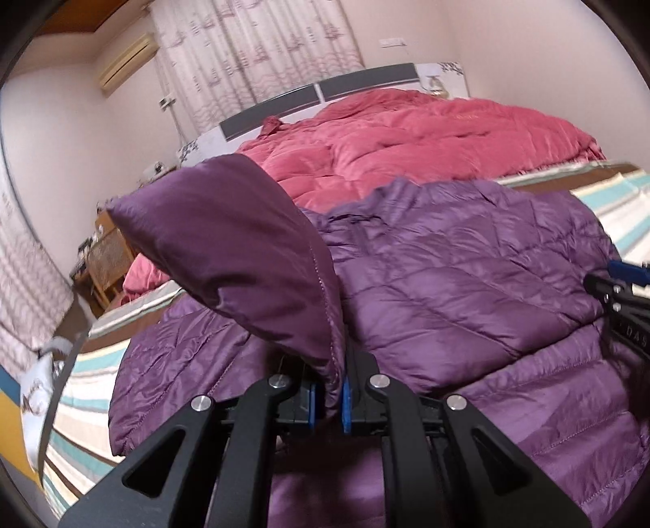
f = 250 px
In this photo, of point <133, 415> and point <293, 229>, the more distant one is point <133, 415>.
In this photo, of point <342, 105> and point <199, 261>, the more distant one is point <342, 105>.
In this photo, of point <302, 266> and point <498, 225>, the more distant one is point <498, 225>.
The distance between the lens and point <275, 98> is 1730 millimetres.
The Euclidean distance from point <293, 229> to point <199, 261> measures 45 millimetres.
